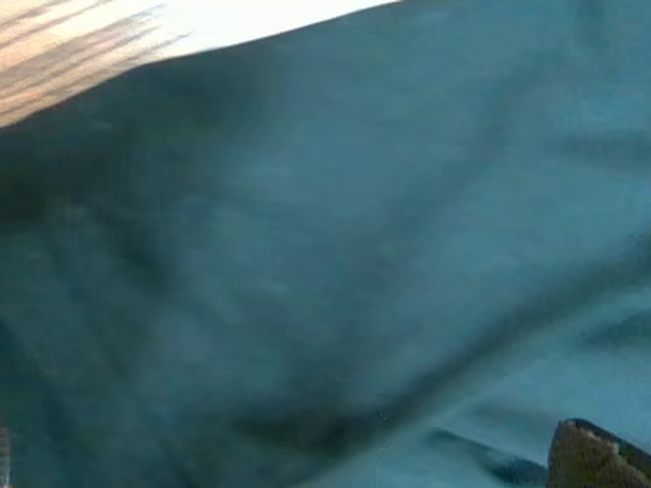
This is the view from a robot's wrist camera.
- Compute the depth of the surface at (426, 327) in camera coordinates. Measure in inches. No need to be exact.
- 8 inches
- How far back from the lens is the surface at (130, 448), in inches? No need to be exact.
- 7 inches
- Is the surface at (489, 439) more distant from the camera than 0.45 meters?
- no
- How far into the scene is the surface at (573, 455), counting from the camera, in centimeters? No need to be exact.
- 9 centimeters
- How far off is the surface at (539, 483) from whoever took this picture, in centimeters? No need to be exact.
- 21 centimeters
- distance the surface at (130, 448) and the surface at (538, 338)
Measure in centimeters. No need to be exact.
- 14 centimeters
